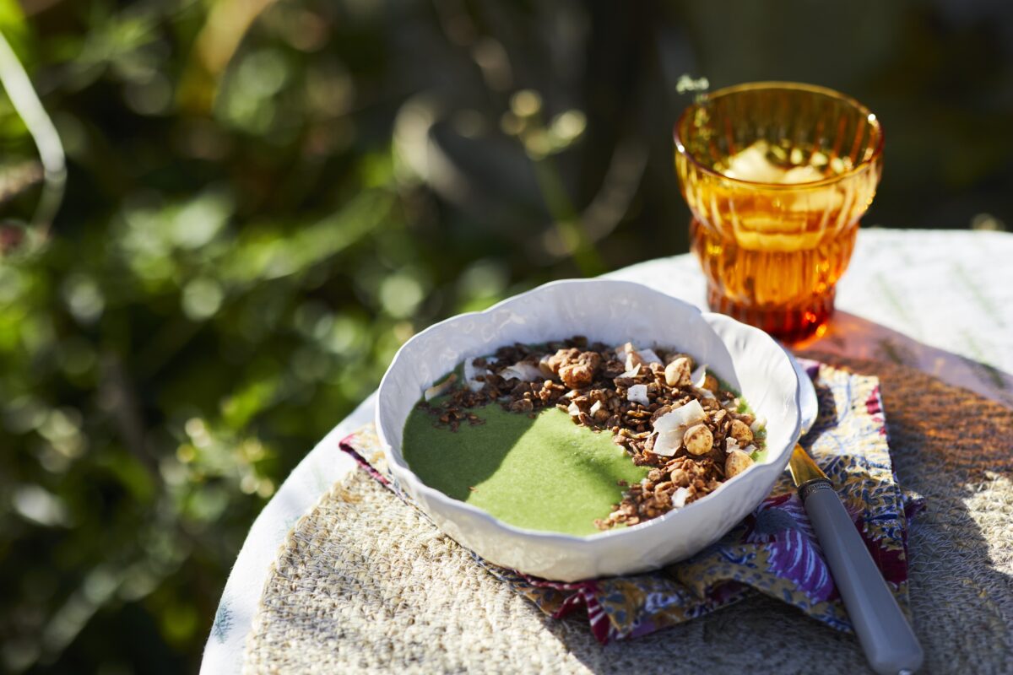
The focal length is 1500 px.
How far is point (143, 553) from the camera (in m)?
0.90
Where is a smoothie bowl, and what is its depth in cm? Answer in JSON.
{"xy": [587, 426], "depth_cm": 57.0}
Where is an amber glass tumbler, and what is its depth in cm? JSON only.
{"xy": [776, 197], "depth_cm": 63.5}
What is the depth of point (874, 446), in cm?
58.2
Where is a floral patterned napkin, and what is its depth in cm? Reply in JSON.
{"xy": [755, 541], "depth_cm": 53.1}
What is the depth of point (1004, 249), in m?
0.74
